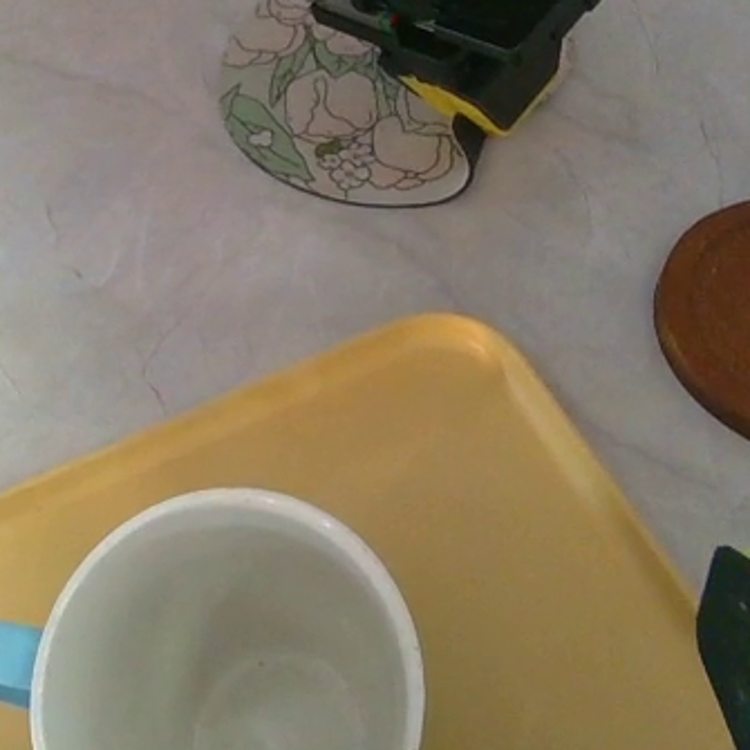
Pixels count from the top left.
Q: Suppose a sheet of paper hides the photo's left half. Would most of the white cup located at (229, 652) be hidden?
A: yes
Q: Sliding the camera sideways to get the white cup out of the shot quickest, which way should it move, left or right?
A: right
